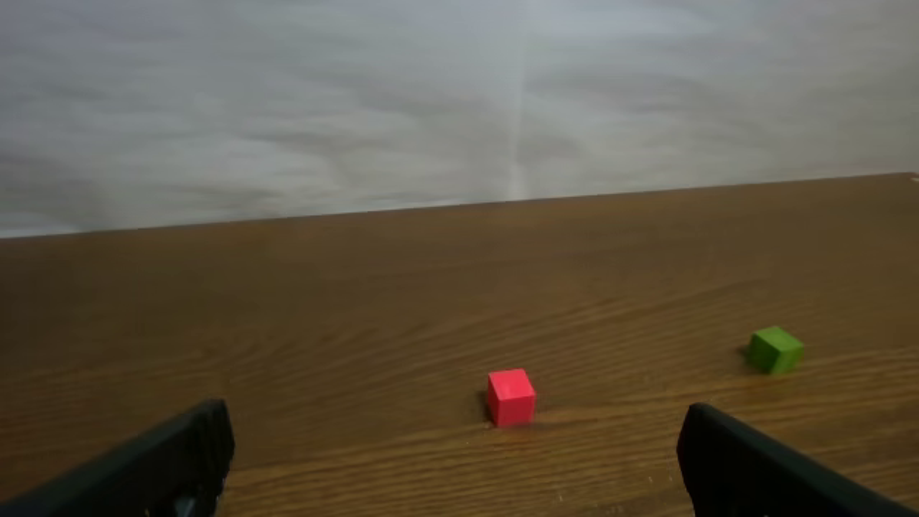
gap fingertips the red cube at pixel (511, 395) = 227 mm
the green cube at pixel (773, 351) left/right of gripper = right
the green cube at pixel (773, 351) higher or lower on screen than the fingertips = higher
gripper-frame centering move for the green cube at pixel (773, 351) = right 241 mm and down 154 mm
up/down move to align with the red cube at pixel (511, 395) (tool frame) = down 147 mm
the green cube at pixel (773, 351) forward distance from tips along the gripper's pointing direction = 240 mm
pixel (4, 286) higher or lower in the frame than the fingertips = higher
